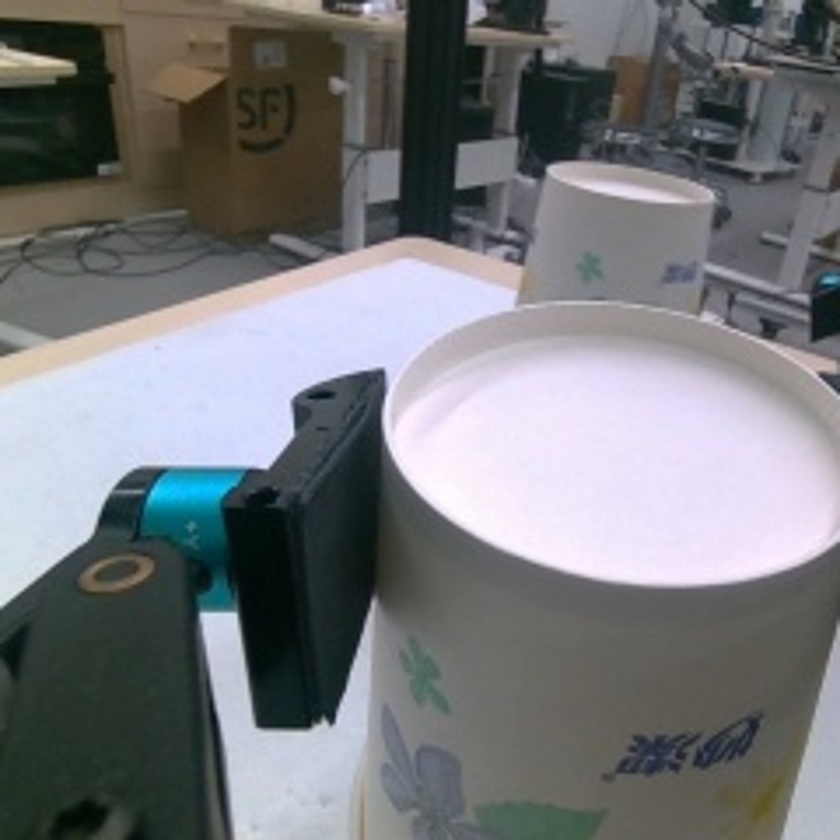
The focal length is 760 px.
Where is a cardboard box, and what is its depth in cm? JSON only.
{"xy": [260, 110], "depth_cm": 234.5}
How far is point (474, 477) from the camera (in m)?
0.076
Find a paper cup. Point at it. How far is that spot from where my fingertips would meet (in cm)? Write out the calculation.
Where the fingertips would meet: pixel (596, 469), depth ≈ 11.4 cm
Paper cup: pixel (621, 229), depth ≈ 21.9 cm
Ahead = object depth - fingertip depth = 21.9 - 11.4 = 10.5 cm
Right of the fingertips ≈ 1.6 cm
Down from the fingertips ≈ -6.2 cm
Straight-line distance = √(ahead² + right² + down²) = √(10.5² + 1.6² + (-6.2)²) = 12.3 cm
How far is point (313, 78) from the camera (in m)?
2.422
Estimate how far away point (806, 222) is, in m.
2.572
